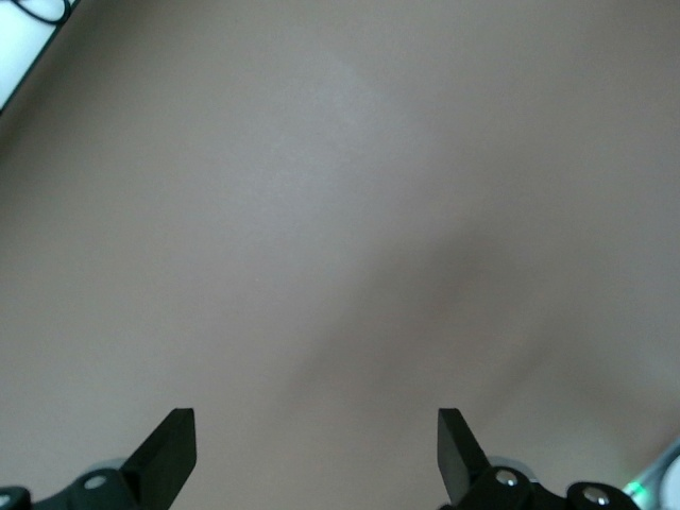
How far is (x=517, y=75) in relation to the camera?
0.469 m

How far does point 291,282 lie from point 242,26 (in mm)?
300

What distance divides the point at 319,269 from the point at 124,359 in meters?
0.272

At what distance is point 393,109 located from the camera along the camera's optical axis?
0.475 m

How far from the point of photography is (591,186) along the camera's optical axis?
0.485m

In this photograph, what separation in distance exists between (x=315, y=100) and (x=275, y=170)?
0.092m

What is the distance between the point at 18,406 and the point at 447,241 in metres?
0.580

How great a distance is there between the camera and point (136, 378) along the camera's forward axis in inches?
20.44

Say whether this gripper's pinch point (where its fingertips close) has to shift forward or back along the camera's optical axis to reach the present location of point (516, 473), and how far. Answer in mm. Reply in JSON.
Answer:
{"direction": "back", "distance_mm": 58}

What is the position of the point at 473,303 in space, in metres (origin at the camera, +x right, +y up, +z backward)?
(0.160, -0.054, -0.507)

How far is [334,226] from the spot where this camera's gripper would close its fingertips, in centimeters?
34.6

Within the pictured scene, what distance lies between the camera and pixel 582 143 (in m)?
0.479

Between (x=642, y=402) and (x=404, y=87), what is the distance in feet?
1.616

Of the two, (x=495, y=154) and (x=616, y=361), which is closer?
(x=495, y=154)

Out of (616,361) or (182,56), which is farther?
(616,361)

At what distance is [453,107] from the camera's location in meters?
0.474

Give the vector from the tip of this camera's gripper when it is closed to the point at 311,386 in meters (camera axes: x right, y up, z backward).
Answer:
(-0.030, -0.098, -0.357)

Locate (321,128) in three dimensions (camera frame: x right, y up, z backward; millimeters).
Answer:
(-26, 153, -479)

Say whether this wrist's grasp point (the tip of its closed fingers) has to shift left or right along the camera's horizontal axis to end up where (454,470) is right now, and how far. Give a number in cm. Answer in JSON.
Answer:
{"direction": "right", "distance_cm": 4.4}

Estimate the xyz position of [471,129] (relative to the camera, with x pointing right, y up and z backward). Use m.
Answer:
(0.149, 0.152, -0.478)

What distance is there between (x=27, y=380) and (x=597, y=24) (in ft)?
2.652

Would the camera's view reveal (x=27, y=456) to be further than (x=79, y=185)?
Yes

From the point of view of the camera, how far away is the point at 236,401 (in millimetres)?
524

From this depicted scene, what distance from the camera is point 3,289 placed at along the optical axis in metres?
0.503

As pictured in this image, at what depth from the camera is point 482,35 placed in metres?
0.463
